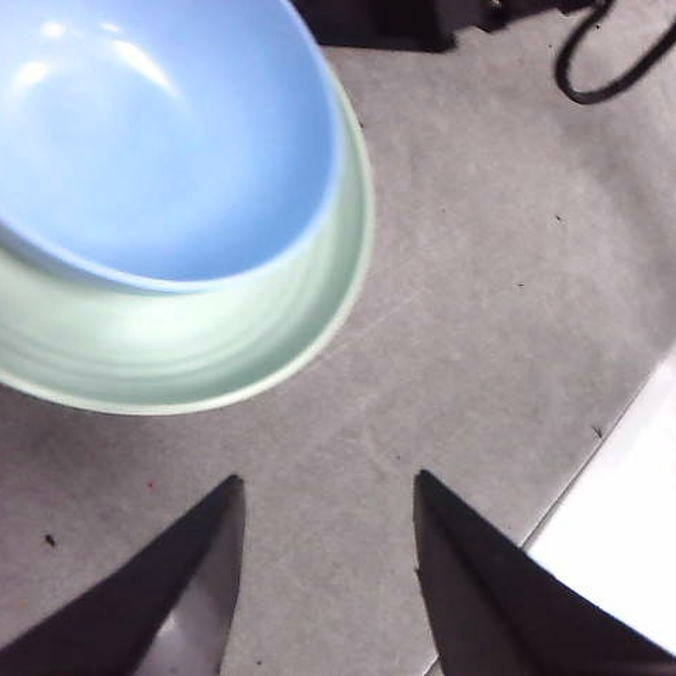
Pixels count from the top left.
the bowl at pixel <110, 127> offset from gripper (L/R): Left by 9 cm.
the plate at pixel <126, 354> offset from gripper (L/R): Left by 7 cm.
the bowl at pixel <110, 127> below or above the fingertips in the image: Above.
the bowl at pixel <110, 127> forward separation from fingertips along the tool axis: 16 cm.
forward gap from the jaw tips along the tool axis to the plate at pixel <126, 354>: 10 cm.
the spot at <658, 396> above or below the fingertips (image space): Above.
